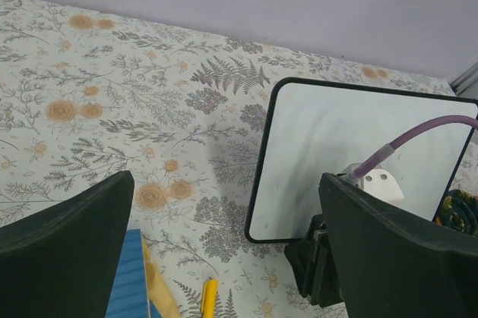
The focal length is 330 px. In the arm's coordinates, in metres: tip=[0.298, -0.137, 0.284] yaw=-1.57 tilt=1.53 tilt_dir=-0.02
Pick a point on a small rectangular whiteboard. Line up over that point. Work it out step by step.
Small rectangular whiteboard: at (332, 120)
Spot straight below the gripper: (159, 299)
Gap right in the picture ≈ 0.152 m
Gap up in the picture ≈ 0.164 m
Picture right, in the arm's axes = (cos(yaw), sin(yaw)) = (cos(-1.57), sin(-1.57)) = (0.001, -1.000)
Picture up, in the arm's axes = (-sin(yaw), cos(yaw)) = (1.000, 0.001)
Move = gap right · picture right + gap up · picture up = 0.152 · (0.001, -1.000) + 0.164 · (1.000, 0.001) = (0.164, -0.152) m
New position = tip + move = (0.298, -0.137) + (0.164, -0.152) = (0.462, -0.289) m
Distance to move = √(0.164² + (-0.152)²) = 0.224 m
Lined up to begin with (within 0.02 m)? 0.224 ≥ 0.02, so no
